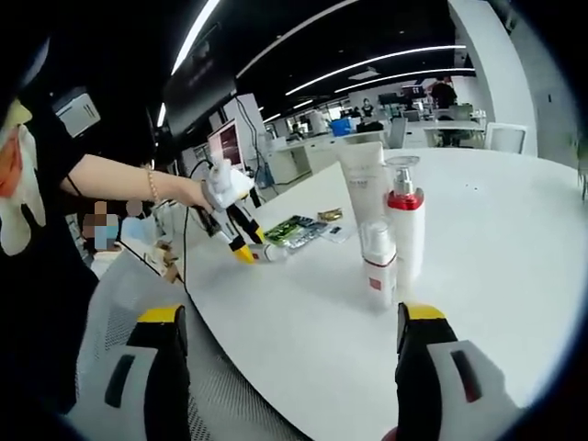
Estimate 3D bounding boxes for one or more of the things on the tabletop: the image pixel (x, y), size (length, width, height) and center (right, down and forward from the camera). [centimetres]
1. white bottle with red collar: [378, 244], [3.4, 2.3, 12.2], [9.4, 6.1, 19.0] cm

